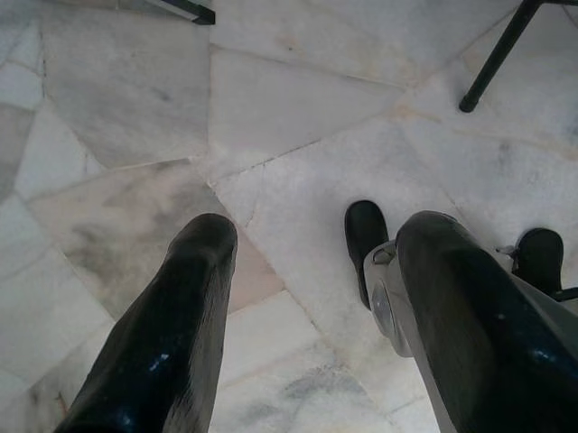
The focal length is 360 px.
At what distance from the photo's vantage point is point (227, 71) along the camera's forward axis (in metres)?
0.630

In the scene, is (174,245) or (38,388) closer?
(174,245)

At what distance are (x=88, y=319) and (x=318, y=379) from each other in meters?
0.457

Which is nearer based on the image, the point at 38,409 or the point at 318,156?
the point at 318,156

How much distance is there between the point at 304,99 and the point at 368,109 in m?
0.110

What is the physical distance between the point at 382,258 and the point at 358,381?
0.300 metres

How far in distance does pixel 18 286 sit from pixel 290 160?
1.963 feet

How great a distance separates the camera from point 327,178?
2.061 feet

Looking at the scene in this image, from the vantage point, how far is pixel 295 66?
0.618 metres

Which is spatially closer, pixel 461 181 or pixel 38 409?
pixel 461 181

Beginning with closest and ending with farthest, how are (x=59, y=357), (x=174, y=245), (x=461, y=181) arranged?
(x=174, y=245)
(x=461, y=181)
(x=59, y=357)

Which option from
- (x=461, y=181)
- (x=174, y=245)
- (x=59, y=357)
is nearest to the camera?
(x=174, y=245)

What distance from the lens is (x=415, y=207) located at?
24.46 inches

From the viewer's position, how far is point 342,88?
0.613 metres

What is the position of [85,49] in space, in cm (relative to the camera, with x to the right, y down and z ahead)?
(-37.6, -31.5, 65.6)

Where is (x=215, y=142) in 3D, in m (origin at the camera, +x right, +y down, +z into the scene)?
(-0.133, -0.138, 0.643)

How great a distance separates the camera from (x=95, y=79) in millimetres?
659

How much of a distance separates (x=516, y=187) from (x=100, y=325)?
0.797 metres

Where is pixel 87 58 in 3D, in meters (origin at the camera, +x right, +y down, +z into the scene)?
(-0.373, -0.299, 0.657)

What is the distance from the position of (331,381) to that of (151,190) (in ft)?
1.575

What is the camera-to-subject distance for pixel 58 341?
2.353ft

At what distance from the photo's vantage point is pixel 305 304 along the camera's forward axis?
0.650 meters

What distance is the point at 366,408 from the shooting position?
0.668 m
